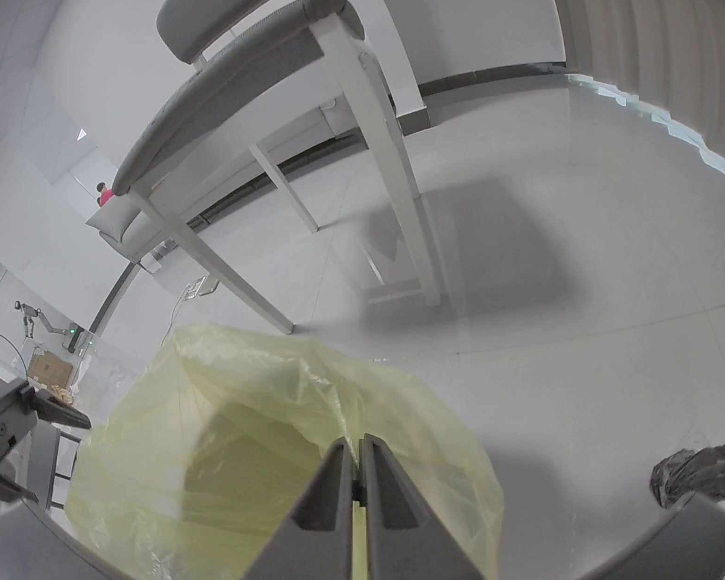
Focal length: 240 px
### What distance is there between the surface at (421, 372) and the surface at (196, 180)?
42.4 cm.

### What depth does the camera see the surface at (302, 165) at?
134.7 cm.

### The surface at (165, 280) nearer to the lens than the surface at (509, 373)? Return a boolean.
False

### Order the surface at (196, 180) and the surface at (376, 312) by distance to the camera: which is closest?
The surface at (196, 180).

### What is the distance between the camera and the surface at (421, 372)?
36.8 cm.

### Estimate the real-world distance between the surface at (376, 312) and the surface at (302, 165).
123.9 cm.

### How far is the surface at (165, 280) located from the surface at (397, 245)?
156.9 cm.

